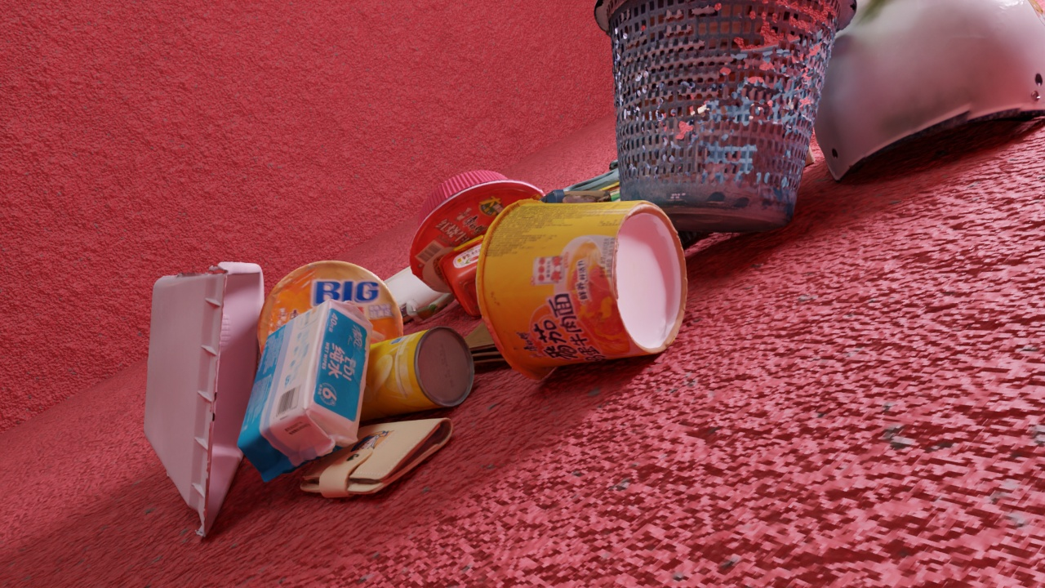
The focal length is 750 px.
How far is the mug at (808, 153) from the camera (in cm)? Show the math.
Edge pixels: (699, 107), (811, 164)
Physical size ≈ 14.8 cm
Size in pixels = √((811 - 699)² + (164 - 107)²) = 126 px
Distance = focal length × physical size / size in pixels = 750 × 14.8 / 126 = 88.1 cm
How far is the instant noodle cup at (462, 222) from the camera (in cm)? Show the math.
Edge pixels: (525, 181), (426, 284)
Physical size ≈ 18.2 cm
Size in pixels = √((525 - 426)² + (284 - 181)²) = 143 px
Distance = focal length × physical size / size in pixels = 750 × 18.2 / 143 = 95.5 cm
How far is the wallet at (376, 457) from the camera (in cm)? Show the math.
Edge pixels: (325, 497), (445, 418)
Physical size ≈ 11.1 cm
Size in pixels = √((445 - 325)² + (497 - 418)²) = 144 px
Distance = focal length × physical size / size in pixels = 750 × 11.1 / 144 = 57.8 cm
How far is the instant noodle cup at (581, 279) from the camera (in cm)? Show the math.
Edge pixels: (476, 289), (688, 289)
Physical size ≈ 15.9 cm
Size in pixels = 688 - 476 = 212 px
Distance = focal length × physical size / size in pixels = 750 × 15.9 / 212 = 56.2 cm
